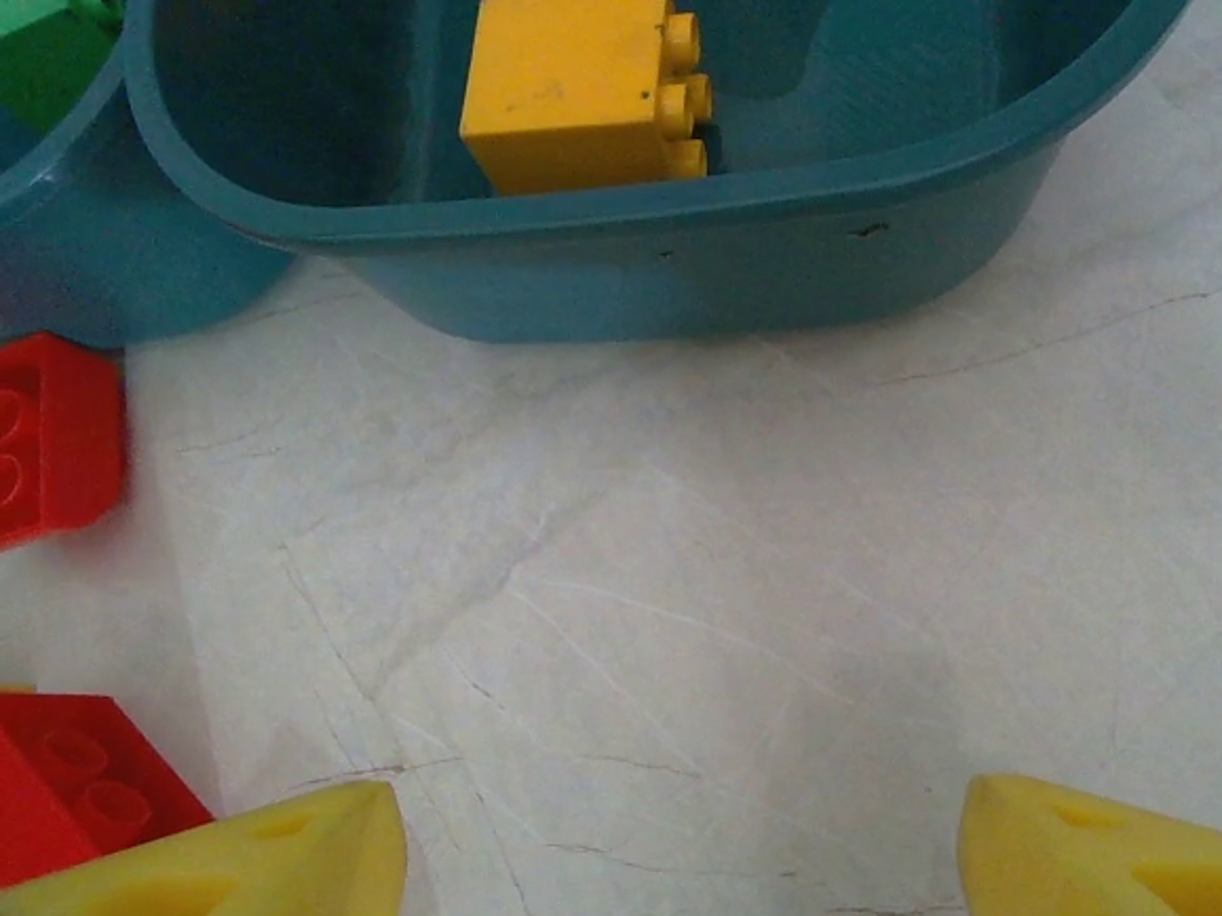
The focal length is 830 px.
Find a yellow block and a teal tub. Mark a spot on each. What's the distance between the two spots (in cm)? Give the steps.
Yellow block: pixel (583, 96), depth ≈ 15.2 cm
Teal tub: pixel (283, 83), depth ≈ 16.0 cm
Difference in the image plane ≈ 6.0 cm
Depth difference = 16.0 − 15.2 = 0.8 cm
Total distance = √(difference in the image plane² + depth difference²) = √(6.0² + 0.8²) = 6.1 cm
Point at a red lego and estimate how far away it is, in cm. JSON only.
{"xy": [64, 412], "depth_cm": 18.5}
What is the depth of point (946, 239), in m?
0.13
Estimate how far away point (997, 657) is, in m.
0.15
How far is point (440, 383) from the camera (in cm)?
18.7
